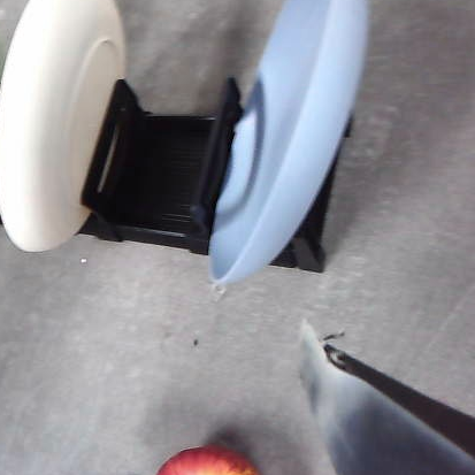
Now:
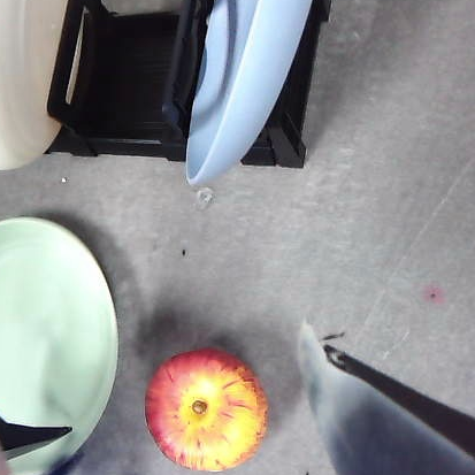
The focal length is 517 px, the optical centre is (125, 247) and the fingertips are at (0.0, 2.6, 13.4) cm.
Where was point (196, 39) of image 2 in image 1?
[224, 144]
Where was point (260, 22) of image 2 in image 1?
[300, 139]
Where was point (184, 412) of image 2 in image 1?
out of view
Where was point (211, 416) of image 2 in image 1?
out of view
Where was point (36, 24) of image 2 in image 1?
[80, 123]
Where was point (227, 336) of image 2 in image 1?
[235, 433]
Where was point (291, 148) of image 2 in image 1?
[310, 253]
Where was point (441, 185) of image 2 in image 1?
[449, 301]
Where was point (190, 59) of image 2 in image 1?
[218, 161]
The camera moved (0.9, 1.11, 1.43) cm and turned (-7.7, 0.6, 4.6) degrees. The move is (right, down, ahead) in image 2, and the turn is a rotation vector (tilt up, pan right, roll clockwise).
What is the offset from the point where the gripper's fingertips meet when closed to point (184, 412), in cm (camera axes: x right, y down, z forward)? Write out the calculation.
Same point in image 1: out of view, so can't triangulate
Depth: about 29.8 cm
Right of the camera = (x - centre x) * depth / focal length = (184 - 125) * 29.8 / 517 = 3.4 cm
Down from the camera = (y - centre y) * depth / focal length = (412 - 247) * 29.8 / 517 = 9.5 cm
From the fingertips = (right, down, depth) - fingertips = (3.4, 9.5, 29.8) - (0.0, 2.6, 13.4) = (3.4, 6.9, 16.4) cm
Between the fingers? no
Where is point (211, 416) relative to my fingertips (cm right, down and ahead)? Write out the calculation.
Same point in image 1: out of view, so can't triangulate
Depth: about 29.2 cm
Right of the camera = (x - centre x) * depth / focal length = (211 - 125) * 29.2 / 517 = 4.9 cm
Down from the camera = (y - centre y) * depth / focal length = (416 - 247) * 29.2 / 517 = 9.5 cm
From the fingertips = (right, down, depth) - fingertips = (4.9, 9.5, 29.2) - (0.0, 2.6, 13.4) = (4.9, 6.9, 15.8) cm
Between the fingers? no
